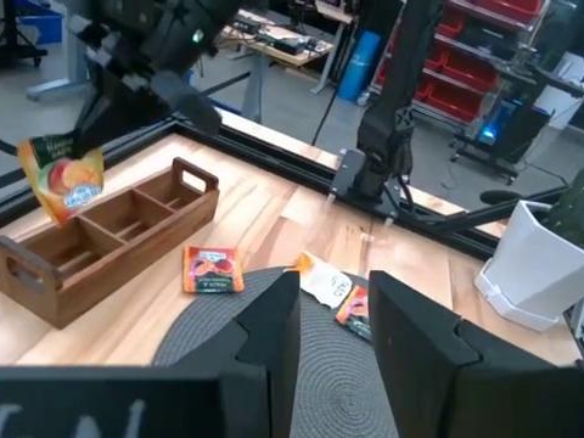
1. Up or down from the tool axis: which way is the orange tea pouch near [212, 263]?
Move the gripper down.
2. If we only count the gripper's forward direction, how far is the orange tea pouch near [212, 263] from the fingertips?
Estimated 12.8 inches.
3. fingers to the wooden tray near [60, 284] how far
About 11.8 inches from the wooden tray.
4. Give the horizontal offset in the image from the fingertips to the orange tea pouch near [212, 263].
4.5 inches left, more or less.
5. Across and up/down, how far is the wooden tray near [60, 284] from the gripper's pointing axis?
It's 8.2 inches left and 4.0 inches down in the gripper's frame.
